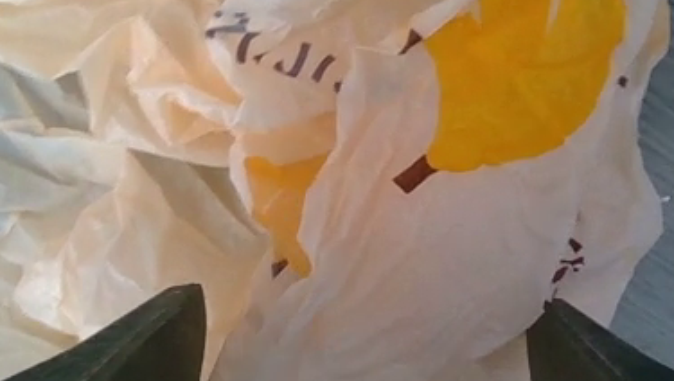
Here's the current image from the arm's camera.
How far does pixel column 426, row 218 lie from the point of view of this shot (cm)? I'd say 13.0 centimeters.
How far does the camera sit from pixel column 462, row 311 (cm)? Maybe 13.4 centimeters.
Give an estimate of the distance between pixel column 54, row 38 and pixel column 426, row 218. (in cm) Estimated: 11.8 centimeters.
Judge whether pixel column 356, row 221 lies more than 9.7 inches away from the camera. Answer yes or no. no
